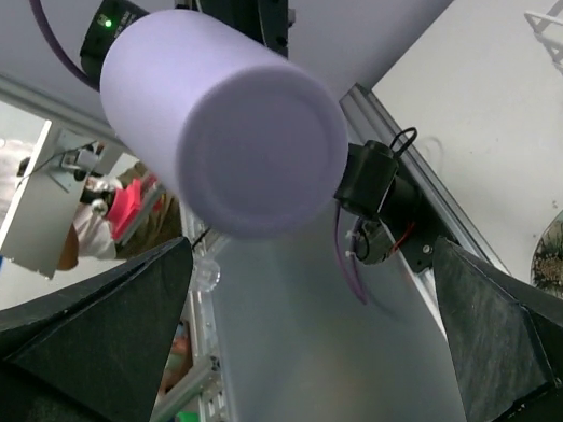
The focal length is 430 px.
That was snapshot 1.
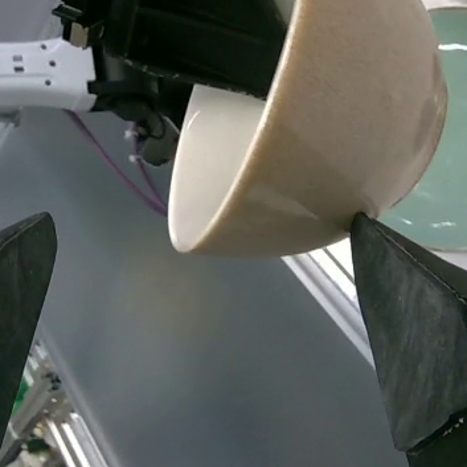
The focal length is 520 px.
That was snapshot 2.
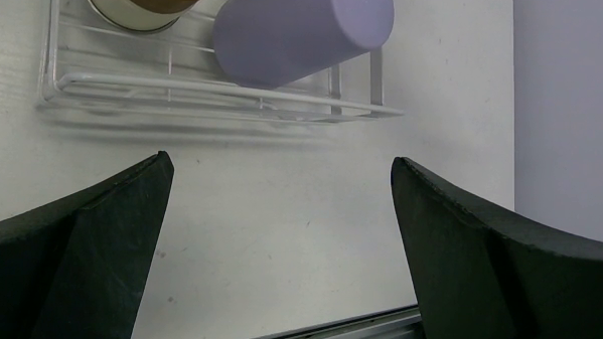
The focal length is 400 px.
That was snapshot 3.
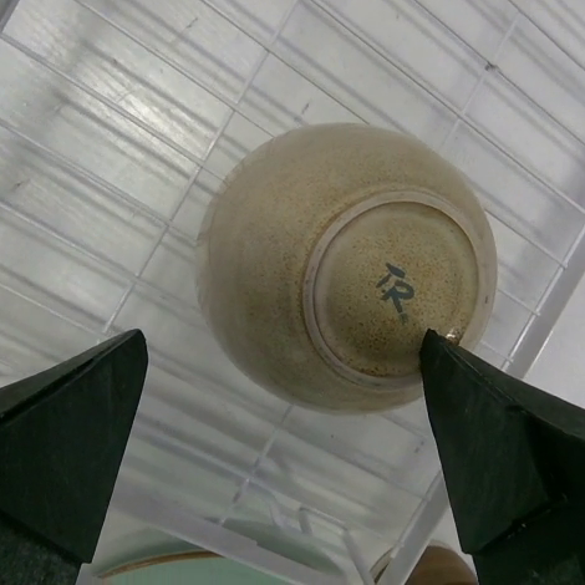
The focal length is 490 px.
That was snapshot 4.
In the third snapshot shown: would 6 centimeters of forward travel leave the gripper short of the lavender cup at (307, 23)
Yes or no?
yes
